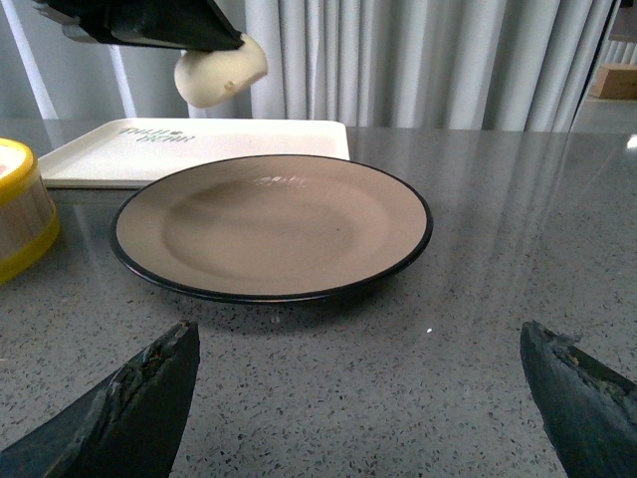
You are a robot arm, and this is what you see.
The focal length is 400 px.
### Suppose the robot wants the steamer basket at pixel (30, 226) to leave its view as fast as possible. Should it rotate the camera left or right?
right

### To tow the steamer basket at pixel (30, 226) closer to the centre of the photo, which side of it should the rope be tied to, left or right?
right

